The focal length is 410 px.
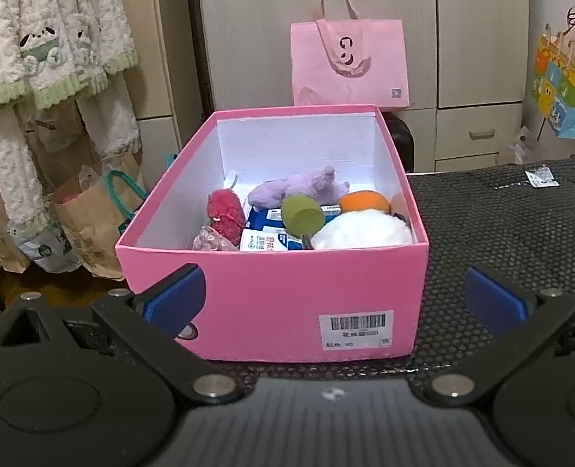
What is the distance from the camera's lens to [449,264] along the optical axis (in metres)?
0.379

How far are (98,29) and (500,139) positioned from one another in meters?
1.372

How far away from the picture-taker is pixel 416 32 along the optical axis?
3.487ft

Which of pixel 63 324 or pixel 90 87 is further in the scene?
pixel 90 87

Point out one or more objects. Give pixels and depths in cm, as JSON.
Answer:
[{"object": "pink box", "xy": [271, 305], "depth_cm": 26.8}, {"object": "soft toys", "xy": [303, 186], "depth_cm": 42.9}]

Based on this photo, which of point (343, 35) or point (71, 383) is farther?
point (343, 35)

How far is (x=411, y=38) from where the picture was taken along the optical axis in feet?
3.520

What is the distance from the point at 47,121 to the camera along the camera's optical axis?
1.219m

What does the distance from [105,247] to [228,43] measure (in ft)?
2.300

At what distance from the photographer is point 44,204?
0.956m

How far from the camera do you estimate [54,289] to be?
4.595 feet

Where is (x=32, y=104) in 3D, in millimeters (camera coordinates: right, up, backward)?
(-635, 284, -816)

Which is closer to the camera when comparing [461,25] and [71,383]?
[71,383]

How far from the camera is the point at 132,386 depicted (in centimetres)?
6.2

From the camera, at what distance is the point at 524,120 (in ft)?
4.028

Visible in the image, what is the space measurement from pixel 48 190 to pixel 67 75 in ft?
1.934

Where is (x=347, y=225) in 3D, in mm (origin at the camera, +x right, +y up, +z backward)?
(40, 6, -273)

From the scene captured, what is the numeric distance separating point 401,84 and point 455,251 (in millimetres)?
755
